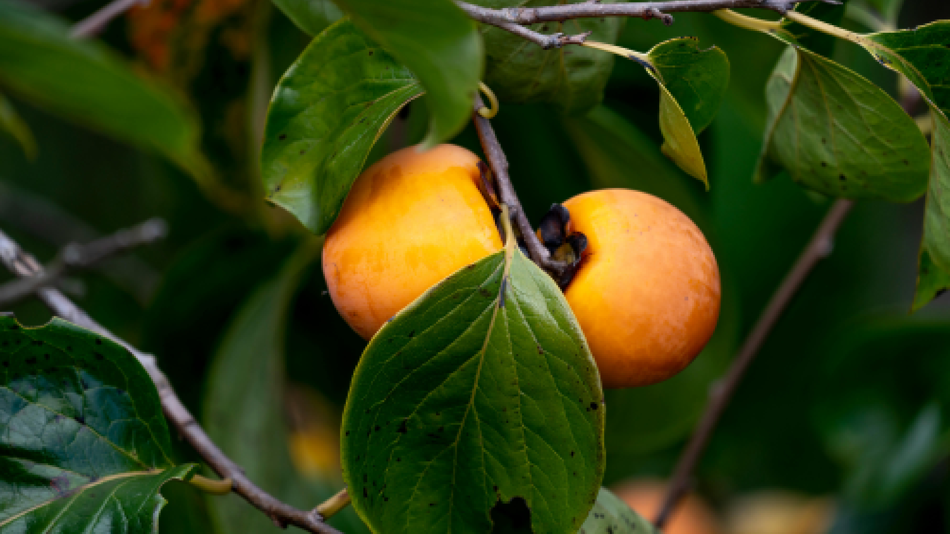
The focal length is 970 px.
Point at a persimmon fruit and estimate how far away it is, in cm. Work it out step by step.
Location: (404, 232)
Edge pixels: (336, 308), (477, 156)
Apparent size = √((477 - 336)² + (308 - 156)²) = 207 px
Real size ≈ 6.0 cm
Depth = focal length · real size / apparent size = 970 · 6.0 / 207 = 28.1 cm
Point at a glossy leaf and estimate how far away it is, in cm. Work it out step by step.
Location: (476, 408)
Edge pixels: (404, 531), (550, 277)
Apparent size = √((550 - 404)² + (531 - 277)²) = 293 px
Real size ≈ 8.5 cm
Depth = focal length · real size / apparent size = 970 · 8.5 / 293 = 28.1 cm
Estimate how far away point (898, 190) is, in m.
0.333
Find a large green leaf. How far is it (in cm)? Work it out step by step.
Location: (329, 121)
Edge pixels: (288, 210), (365, 37)
Apparent size = √((365 - 288)² + (210 - 37)²) = 189 px
Real size ≈ 5.6 cm
Depth = focal length · real size / apparent size = 970 · 5.6 / 189 = 28.7 cm
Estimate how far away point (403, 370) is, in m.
0.278
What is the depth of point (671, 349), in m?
0.284
